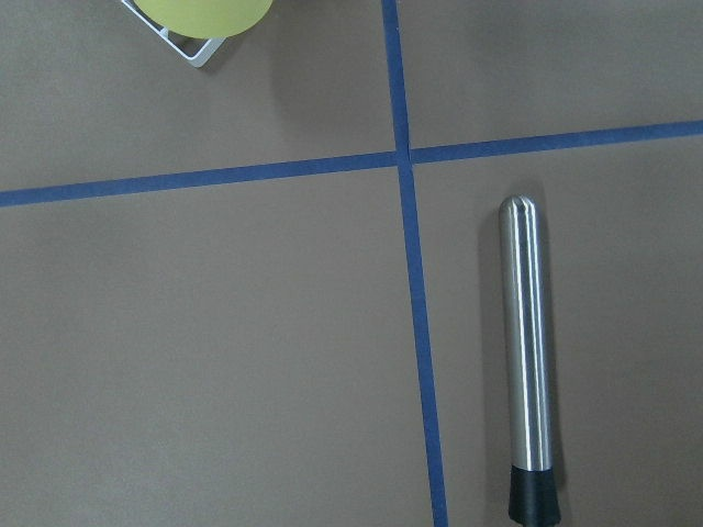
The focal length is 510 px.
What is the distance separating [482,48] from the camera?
0.335 metres

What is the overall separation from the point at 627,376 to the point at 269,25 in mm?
333

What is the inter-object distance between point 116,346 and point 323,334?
0.454ft

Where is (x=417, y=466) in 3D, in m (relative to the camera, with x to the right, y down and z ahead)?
(0.045, 0.135, 0.345)

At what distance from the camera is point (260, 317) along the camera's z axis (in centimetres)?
34.1

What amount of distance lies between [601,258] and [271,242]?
22.0 centimetres

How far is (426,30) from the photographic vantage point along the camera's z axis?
0.335 m

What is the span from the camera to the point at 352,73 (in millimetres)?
335

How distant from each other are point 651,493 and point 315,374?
24.3 cm

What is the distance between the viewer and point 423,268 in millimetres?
340

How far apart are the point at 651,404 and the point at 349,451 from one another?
20.6 cm

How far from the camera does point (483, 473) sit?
346mm

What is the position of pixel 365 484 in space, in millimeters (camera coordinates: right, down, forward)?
(9, 148, 346)

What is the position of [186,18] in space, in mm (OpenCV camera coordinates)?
(-78, -117, 239)

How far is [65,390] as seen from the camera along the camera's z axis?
1.125 ft

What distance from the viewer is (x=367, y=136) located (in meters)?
0.337

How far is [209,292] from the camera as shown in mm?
341

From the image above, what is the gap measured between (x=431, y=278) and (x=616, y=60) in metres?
0.188
